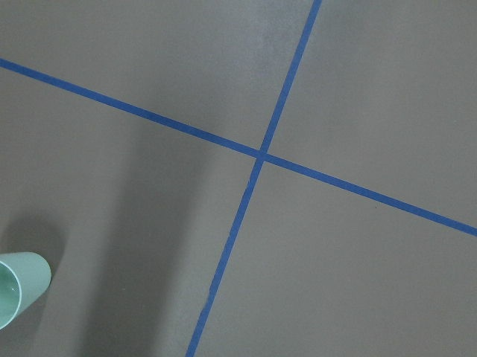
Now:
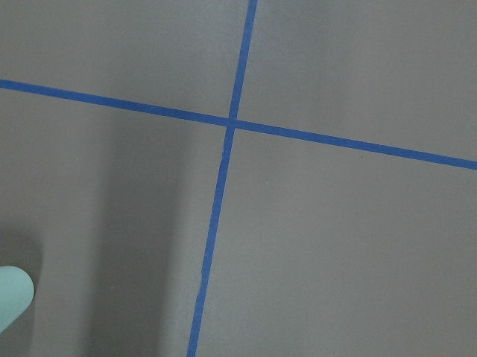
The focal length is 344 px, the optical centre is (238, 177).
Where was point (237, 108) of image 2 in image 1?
[269, 143]
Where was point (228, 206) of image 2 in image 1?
[245, 231]
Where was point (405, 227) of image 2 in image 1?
[405, 280]
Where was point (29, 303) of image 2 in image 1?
[44, 291]
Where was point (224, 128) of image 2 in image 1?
[254, 159]
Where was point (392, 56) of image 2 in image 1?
[418, 120]
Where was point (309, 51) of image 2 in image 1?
[344, 102]
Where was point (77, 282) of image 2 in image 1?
[91, 279]
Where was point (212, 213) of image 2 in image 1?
[229, 235]
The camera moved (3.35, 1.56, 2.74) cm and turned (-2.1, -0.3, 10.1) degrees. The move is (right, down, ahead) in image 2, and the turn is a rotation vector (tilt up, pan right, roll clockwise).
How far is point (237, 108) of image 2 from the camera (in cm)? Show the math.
In image 1: (269, 143)
Lens distortion: small
Without the rotation = (269, 143) rotated by (2.1, 0.3, -10.1) degrees = (263, 125)
Shift in x = 263 − 237 = 26 px
Pixels from centre = 263 − 238 = 25 px
Depth = (focal length × move right − pixels from centre × move ahead) ÷ shift = (344 × 3.35 − 25 × 2.74) ÷ 26 = (1152.4 − 68.5) ÷ 26 = 1083.9 ÷ 26 = 41.7 cm
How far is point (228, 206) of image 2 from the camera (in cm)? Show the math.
In image 1: (245, 231)
Lens distortion: small
Without the rotation = (245, 231) rotated by (2.1, 0.3, -10.1) degrees = (255, 216)
Shift in x = 255 − 228 = 27 px
Pixels from centre = 255 − 238 = 17 px
Depth = (focal length × move right − pixels from centre × move ahead) ÷ shift = (344 × 3.35 − 17 × 2.74) ÷ 27 = (1152.4 − 46.58) ÷ 27 = 1105.82 ÷ 27 = 41.0 cm
